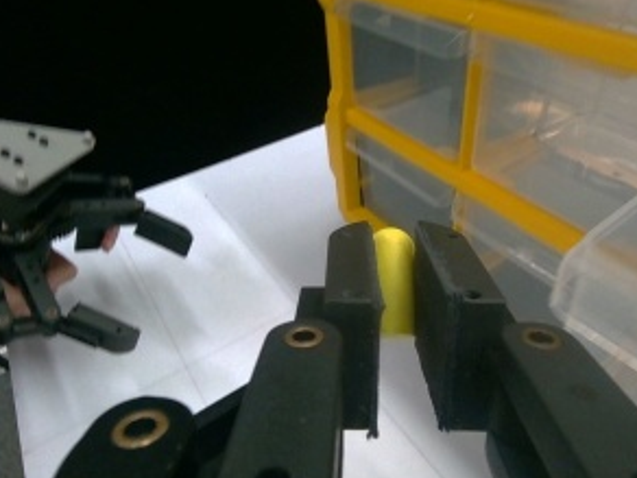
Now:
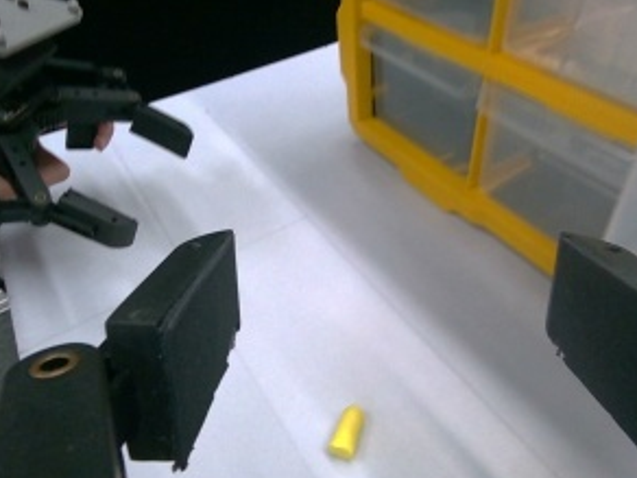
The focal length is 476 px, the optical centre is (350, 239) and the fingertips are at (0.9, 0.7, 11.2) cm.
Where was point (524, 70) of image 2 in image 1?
[491, 189]
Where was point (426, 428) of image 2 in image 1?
out of view
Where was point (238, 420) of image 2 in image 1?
out of view
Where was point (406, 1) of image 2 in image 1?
[387, 108]
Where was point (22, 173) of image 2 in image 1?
[35, 290]
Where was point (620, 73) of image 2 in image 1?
[578, 194]
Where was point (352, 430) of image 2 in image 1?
out of view
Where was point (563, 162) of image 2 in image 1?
[527, 266]
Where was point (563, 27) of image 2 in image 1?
[529, 140]
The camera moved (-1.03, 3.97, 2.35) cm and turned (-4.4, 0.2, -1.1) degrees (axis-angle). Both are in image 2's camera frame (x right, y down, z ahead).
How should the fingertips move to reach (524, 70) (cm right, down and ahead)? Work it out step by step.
Same point in image 1: (491, 189)
Lens distortion: small
Corrected for the turn = (491, 189) rotated by (4.4, -0.2, 1.1) degrees = (492, 154)
Disparity in y = 154 - 70 = 84 px
Pixels from centre = 154 - 239 = -85 px
Depth = (focal length · move down - pixels from centre · move ahead) / disparity = (476 · 3.97 - (-85) · 2.35) / 84 = (1889.72 - (-199.75)) / 84 = 2089.47 / 84 = 24.9 cm
Right of the camera = (x - centre x) · depth / focal length = (524 - 350) · 24.9 / 476 = 9.1 cm
Down from the camera = (y - centre y) · depth / focal length = (70 - 239) · 24.9 / 476 = -8.8 cm
From the fingertips = (right, down, depth) - fingertips = (9.1, -8.8, 24.9) - (0.9, 0.7, 11.2) = (8.2, -9.5, 13.7) cm
Between the fingers? no
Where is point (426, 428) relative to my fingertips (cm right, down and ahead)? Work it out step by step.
Same point in image 1: out of view, so can't triangulate
Depth by eye ≈ 23.7 cm
Right of the camera = (x - centre x) · depth / focal length = (426 - 350) · 23.7 / 476 = 3.8 cm
Down from the camera = (y - centre y) · depth / focal length = (428 - 239) · 23.7 / 476 = 9.4 cm
From the fingertips = (right, down, depth) - fingertips = (3.8, 9.4, 23.7) - (0.9, 0.7, 11.2) = (2.9, 8.7, 12.5) cm
Between the fingers? no
